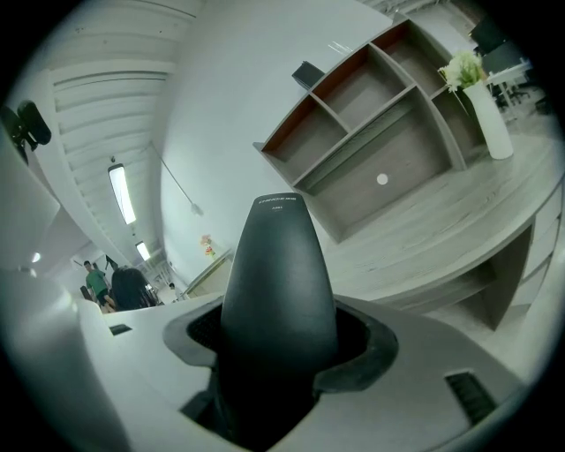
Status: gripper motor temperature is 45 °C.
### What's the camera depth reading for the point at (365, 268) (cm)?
about 34.8 cm

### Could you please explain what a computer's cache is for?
A cache keeps frequently used data close at hand so the computer can get to it faster.

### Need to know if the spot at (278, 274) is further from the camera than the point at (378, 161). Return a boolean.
false

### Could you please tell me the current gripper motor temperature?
45 °C.

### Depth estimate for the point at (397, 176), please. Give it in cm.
about 45.1 cm

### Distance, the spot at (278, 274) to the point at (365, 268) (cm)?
about 37.9 cm

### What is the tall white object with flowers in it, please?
A vase.

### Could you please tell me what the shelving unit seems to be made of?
Wood or wood-effect board.

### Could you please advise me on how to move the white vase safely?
Keep it upright and grip gently.

